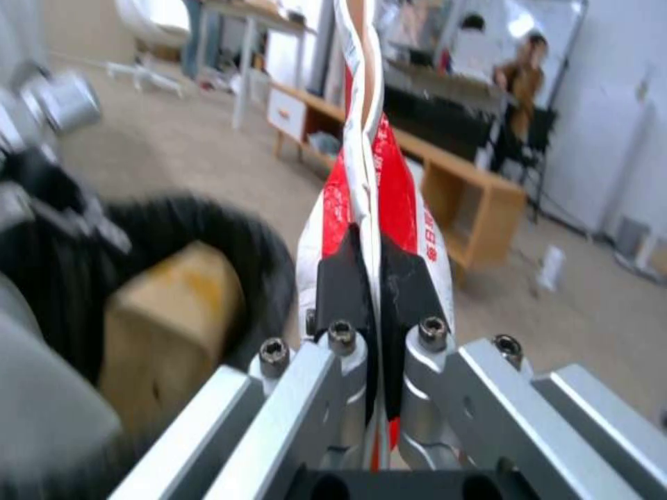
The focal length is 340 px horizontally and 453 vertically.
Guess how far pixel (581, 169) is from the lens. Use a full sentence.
Seen from the camera, pixel (581, 169) lies at a depth of 3.31 m.
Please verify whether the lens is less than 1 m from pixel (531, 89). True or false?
False.
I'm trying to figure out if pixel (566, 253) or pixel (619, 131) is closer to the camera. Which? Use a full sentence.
Looking at pixel (566, 253) and pixel (619, 131), what sits nearer the lens is pixel (566, 253).
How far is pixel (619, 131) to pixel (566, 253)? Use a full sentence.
From pixel (619, 131) to pixel (566, 253) it is 1.28 m.
